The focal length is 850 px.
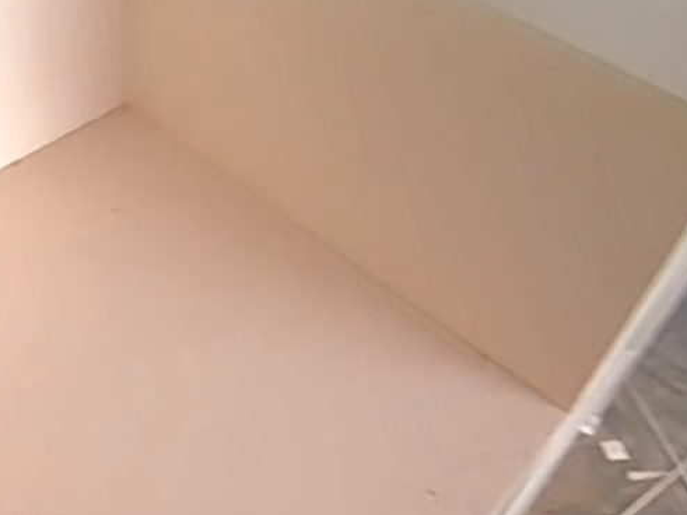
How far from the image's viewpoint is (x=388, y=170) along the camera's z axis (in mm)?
711

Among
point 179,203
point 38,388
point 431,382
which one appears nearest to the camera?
point 38,388

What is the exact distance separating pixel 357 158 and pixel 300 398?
20.7cm

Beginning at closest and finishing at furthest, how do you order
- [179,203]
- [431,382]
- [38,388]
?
[38,388] → [431,382] → [179,203]

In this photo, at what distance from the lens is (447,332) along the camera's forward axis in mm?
711

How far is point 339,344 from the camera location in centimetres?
69.2

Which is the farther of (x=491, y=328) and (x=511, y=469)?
(x=491, y=328)

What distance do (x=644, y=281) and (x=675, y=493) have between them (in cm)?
132.9

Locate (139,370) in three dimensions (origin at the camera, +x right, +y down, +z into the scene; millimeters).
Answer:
(-155, 85, 639)

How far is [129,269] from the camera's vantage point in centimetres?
70.2

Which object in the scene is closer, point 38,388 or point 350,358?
point 38,388

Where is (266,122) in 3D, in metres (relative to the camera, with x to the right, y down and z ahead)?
(-0.070, -0.122, 0.761)

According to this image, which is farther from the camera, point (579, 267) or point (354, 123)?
point (354, 123)

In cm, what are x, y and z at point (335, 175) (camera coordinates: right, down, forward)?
(-0.8, -7.2, 74.2)

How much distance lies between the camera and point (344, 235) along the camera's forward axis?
2.475 feet

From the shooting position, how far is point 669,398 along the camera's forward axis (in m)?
1.92

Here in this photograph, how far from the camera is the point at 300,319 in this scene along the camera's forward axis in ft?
2.31

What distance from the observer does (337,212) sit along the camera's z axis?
2.464ft

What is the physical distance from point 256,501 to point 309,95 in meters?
0.34

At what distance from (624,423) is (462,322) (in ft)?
4.28

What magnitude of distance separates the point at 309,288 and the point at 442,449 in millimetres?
174

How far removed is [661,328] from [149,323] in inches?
58.16

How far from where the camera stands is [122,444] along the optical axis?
0.59m
